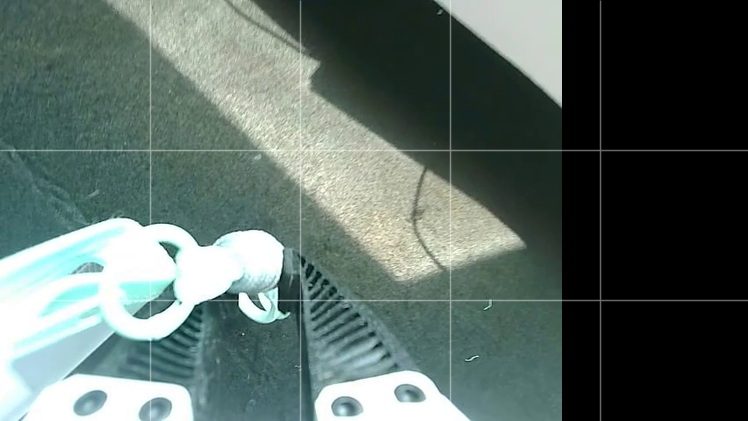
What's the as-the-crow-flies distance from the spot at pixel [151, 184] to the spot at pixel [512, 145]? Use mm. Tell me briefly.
Somewhere around 213 mm.
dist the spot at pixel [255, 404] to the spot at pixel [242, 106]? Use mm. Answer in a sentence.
It comes to 165 mm.
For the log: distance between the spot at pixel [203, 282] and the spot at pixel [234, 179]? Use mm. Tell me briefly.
About 137 mm, straight-line.
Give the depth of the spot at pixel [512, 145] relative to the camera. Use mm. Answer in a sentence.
The depth is 239 mm.
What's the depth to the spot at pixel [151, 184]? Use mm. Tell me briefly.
Looks like 219 mm.
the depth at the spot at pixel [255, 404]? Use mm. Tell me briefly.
Looks like 214 mm.
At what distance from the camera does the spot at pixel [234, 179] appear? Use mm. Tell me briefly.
Around 225 mm.
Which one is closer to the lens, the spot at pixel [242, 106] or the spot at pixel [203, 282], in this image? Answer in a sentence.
The spot at pixel [203, 282] is in front.
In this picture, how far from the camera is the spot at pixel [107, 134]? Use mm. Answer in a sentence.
The depth is 218 mm.
